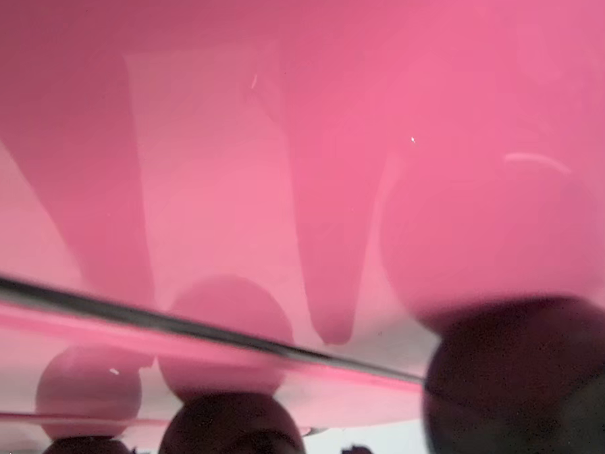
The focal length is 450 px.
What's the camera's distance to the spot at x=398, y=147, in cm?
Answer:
Estimated at 4.0 cm.
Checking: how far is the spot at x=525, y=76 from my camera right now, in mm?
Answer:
Around 37 mm.
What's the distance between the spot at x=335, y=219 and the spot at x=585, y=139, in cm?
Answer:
Around 2.3 cm, point to point.
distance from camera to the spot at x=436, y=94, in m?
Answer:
I'd estimate 0.037 m.
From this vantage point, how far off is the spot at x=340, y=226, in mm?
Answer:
I'd say 46 mm.
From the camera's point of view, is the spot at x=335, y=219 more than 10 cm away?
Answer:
no
